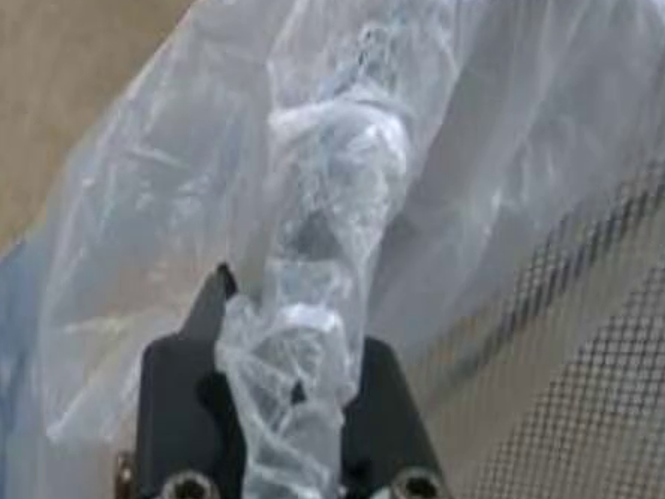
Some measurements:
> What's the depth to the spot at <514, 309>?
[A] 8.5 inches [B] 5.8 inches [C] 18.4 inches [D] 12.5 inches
A
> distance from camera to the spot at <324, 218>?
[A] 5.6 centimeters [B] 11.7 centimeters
B
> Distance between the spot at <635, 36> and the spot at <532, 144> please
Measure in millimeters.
27 millimeters
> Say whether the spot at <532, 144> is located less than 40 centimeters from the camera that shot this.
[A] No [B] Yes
B
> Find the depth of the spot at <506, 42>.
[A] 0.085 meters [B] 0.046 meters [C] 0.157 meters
C
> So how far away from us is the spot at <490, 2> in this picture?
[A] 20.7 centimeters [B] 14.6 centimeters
B
